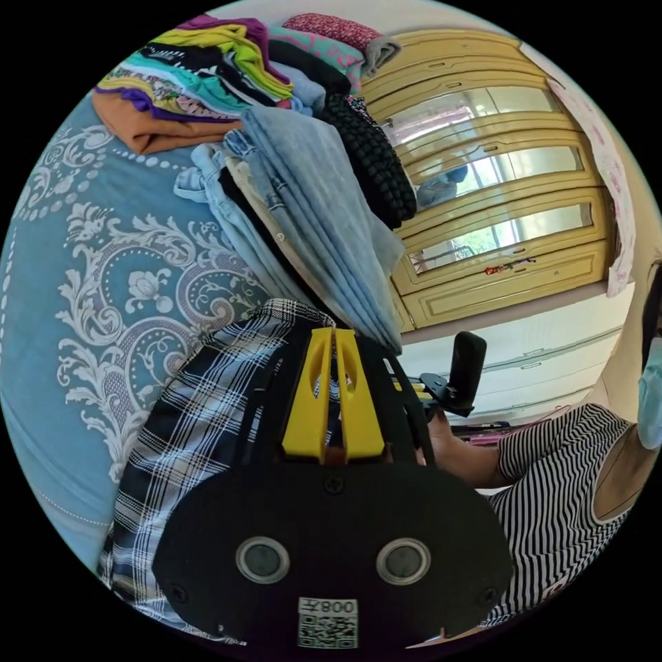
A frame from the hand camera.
In the depth comparison of the spot at x=427, y=197 and the spot at x=439, y=299, the closer one is the spot at x=427, y=197.
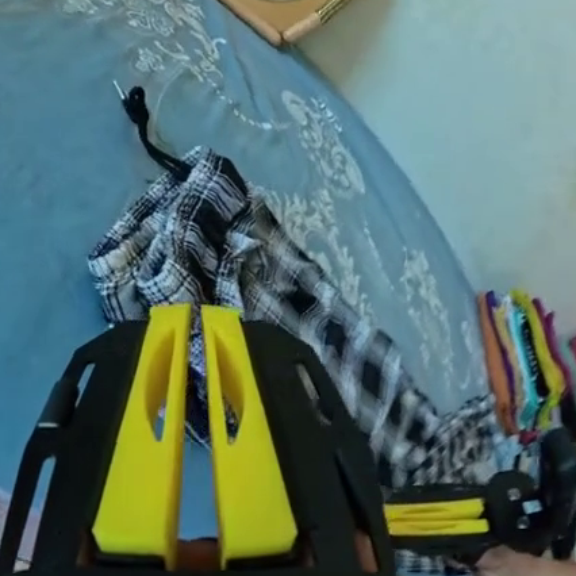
In the depth comparison of the spot at x=81, y=258 and the spot at x=444, y=111, the closer one is the spot at x=81, y=258.
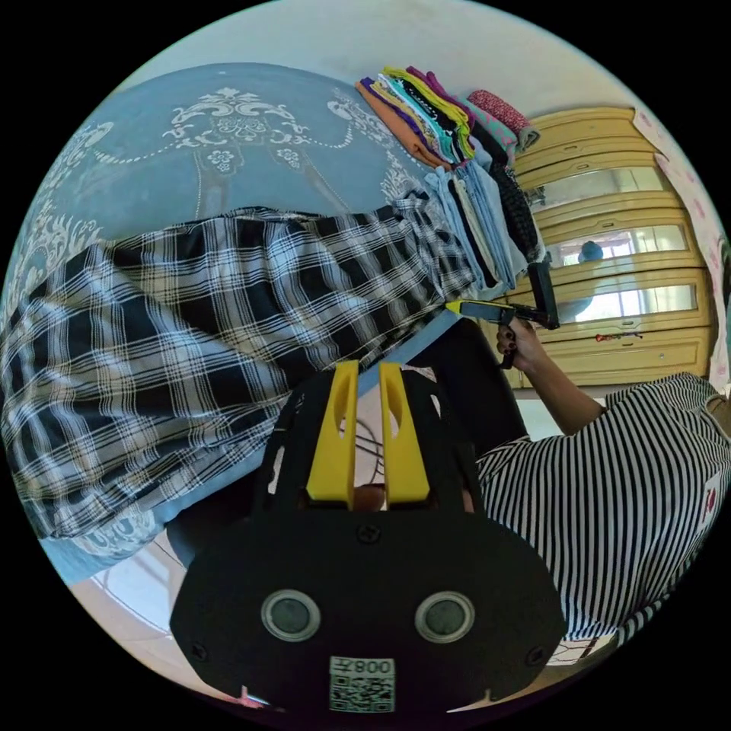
In the depth comparison of the spot at x=383, y=192 and the spot at x=244, y=234, the closer one is the spot at x=244, y=234.
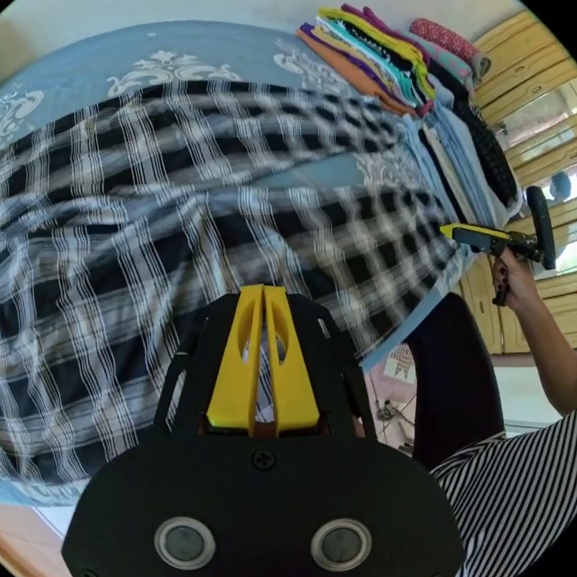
In the depth comparison of the spot at x=257, y=445 and the spot at x=346, y=301, the closer one is the spot at x=257, y=445.
